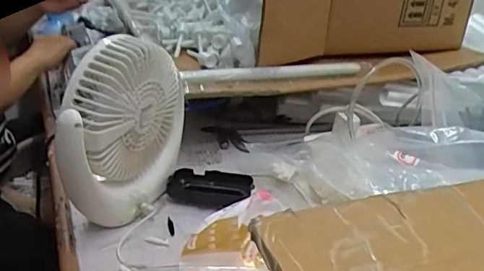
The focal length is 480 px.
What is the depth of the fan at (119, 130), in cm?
56.0
